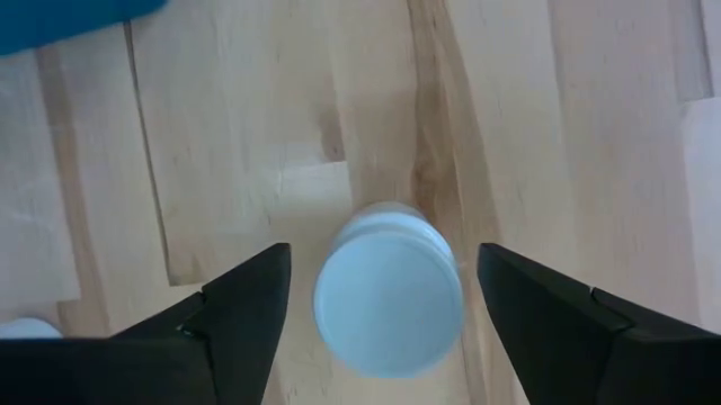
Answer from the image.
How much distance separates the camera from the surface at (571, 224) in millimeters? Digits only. 148
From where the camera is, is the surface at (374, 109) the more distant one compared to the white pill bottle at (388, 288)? Yes
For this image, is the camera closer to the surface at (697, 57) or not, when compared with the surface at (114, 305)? Yes
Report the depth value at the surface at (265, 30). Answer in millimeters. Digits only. 153
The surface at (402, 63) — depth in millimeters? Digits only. 150
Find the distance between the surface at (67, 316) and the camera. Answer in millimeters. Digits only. 168
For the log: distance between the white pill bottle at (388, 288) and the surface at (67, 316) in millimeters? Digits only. 169
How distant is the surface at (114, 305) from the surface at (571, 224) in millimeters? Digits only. 203
